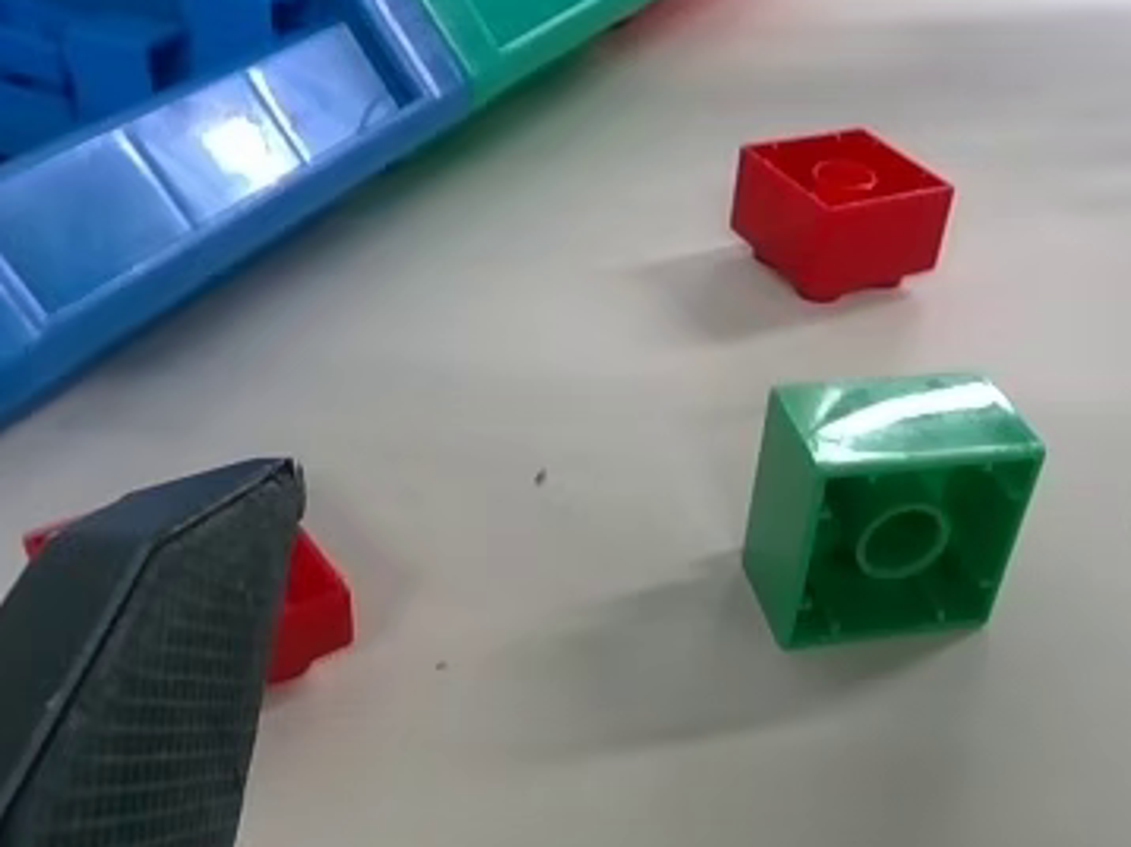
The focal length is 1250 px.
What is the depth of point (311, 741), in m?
0.153
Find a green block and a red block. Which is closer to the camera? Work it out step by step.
Green block: at (895, 481), depth ≈ 15.8 cm
Red block: at (832, 207), depth ≈ 25.1 cm
Comparison: 15.8 < 25.1
Answer: green block
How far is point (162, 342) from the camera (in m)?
0.222
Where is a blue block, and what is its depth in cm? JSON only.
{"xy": [11, 39], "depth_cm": 26.2}
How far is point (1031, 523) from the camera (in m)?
0.199
